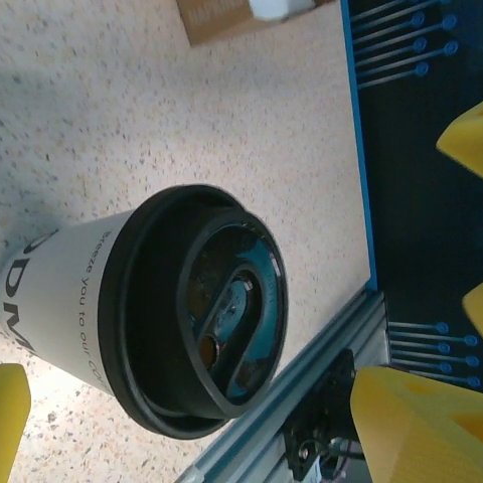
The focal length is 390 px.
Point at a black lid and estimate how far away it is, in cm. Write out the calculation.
Location: (194, 292)
Edge pixels: (192, 186), (192, 437)
Apparent span = 437 - 186 = 251 px
Real span ≈ 8.4 cm
Distance = focal length * real span / apparent span = 390 * 8.4 / 251 = 13.1 cm
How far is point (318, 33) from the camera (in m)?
0.523
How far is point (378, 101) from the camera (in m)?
0.653
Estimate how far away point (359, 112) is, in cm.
67.5
